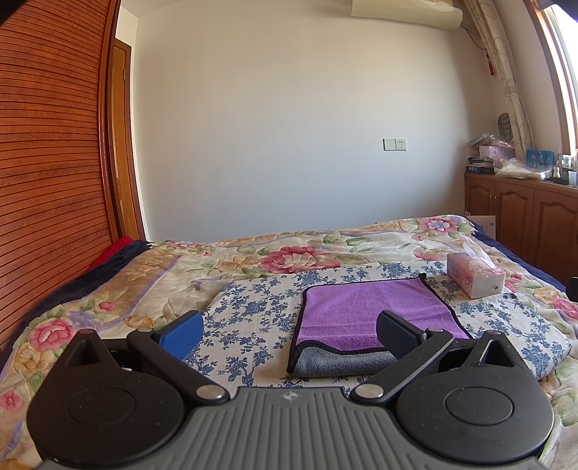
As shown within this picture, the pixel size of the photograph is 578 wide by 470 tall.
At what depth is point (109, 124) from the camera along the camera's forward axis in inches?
31.03

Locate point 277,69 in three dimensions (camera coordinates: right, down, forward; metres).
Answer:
(-0.098, -1.233, 1.542)

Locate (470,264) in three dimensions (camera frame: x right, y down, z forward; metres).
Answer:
(0.383, 0.029, 0.486)

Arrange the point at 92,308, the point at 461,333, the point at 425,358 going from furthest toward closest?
the point at 92,308 > the point at 461,333 > the point at 425,358

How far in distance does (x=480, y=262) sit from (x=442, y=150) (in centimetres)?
154.2

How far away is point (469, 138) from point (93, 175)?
7.563 ft

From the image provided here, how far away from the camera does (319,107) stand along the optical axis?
1617 mm

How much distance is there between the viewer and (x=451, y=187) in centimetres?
171.6

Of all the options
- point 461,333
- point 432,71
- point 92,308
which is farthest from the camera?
point 432,71

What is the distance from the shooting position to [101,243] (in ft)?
2.675

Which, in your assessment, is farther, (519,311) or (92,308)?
(92,308)

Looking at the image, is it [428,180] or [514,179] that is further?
[428,180]

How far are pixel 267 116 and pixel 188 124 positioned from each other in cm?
57.4

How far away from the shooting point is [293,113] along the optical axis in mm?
1636

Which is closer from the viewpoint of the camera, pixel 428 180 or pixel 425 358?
pixel 425 358

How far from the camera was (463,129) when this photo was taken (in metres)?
1.574

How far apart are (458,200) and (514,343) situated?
1783 mm

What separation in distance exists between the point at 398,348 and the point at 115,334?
0.570 m

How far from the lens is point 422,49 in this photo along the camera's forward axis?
1415mm

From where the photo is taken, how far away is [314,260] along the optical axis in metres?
0.861

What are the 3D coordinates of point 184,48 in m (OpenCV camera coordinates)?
(-0.803, -1.509, 1.477)

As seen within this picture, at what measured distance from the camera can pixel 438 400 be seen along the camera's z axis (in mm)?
52

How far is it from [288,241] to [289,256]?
13.3cm
